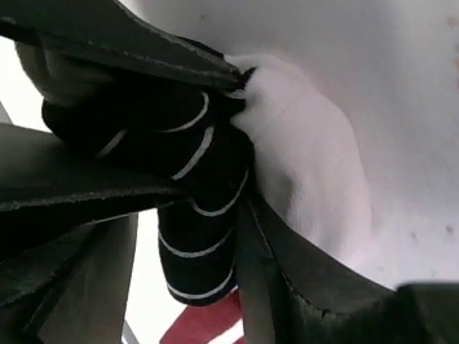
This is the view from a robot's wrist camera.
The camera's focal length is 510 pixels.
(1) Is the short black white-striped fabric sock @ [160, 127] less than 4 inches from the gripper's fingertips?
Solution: yes
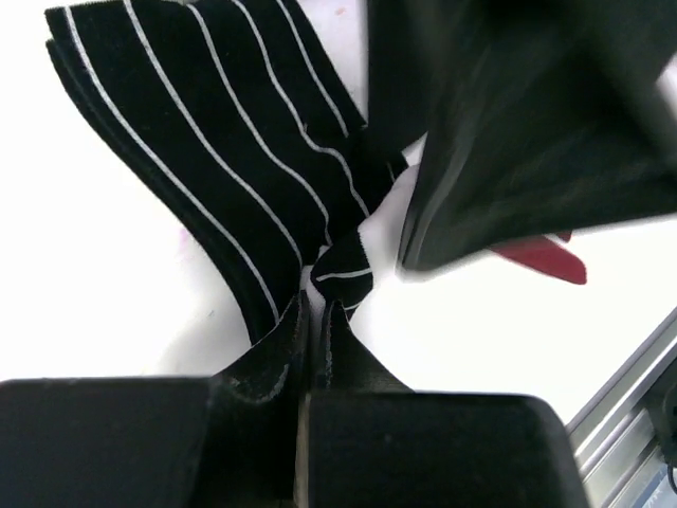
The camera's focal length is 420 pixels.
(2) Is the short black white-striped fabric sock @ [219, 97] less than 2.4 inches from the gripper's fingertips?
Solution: no
